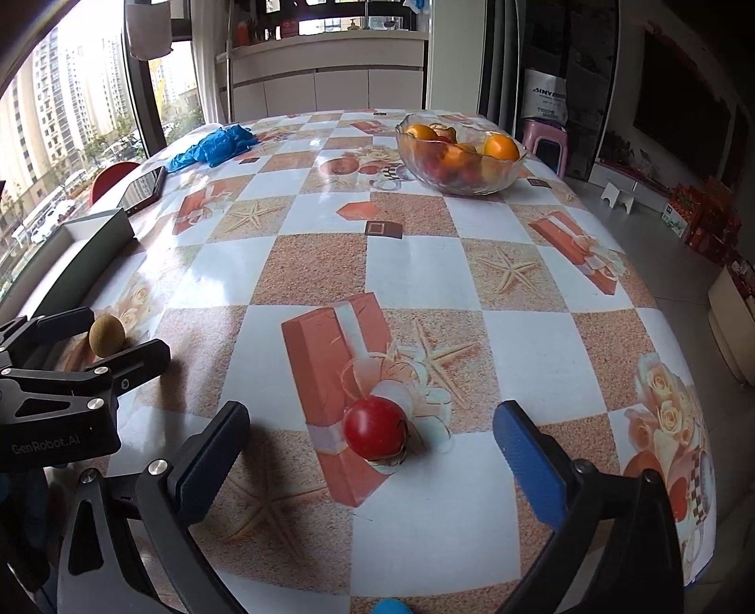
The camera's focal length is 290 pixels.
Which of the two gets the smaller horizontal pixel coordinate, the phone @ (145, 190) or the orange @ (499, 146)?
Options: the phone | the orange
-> the phone
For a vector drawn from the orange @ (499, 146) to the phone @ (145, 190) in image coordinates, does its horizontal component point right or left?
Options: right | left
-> left
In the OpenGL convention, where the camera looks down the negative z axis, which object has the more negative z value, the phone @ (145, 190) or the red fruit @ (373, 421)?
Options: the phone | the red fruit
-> the phone
